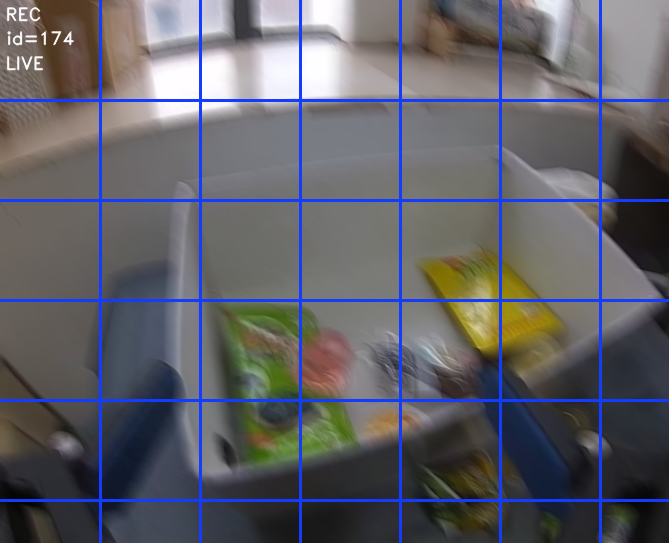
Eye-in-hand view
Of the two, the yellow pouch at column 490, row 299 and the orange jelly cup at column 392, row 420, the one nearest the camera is the orange jelly cup.
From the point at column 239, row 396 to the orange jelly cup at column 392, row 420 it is 10.2cm.
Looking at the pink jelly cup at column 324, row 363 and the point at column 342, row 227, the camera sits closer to the pink jelly cup at column 324, row 363.
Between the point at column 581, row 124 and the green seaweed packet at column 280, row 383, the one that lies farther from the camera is the point at column 581, row 124.
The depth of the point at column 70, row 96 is 45.1cm.
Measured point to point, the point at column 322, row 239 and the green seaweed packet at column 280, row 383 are 12.9cm apart.
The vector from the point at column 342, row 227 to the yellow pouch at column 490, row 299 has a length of 14.3cm.
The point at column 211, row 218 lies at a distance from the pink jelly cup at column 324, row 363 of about 13.7cm.
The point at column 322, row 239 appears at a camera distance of 30.8cm.
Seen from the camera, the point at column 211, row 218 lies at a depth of 26.5cm.
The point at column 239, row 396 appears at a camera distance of 22.4cm.
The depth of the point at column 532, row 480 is 7.0cm.
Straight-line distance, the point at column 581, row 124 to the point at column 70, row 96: 86.1cm.
